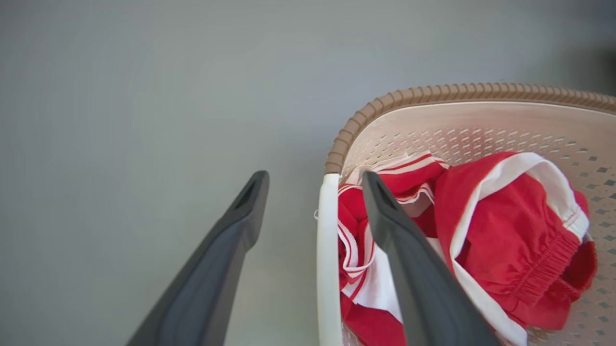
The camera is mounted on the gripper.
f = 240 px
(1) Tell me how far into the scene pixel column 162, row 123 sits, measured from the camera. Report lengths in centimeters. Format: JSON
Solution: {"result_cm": 27.5}
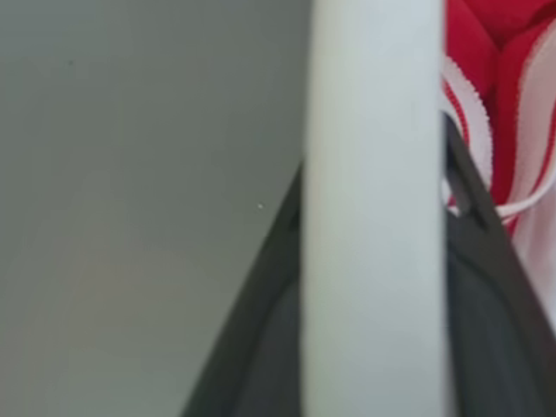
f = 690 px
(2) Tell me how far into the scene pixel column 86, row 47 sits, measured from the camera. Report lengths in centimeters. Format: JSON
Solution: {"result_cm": 25.1}
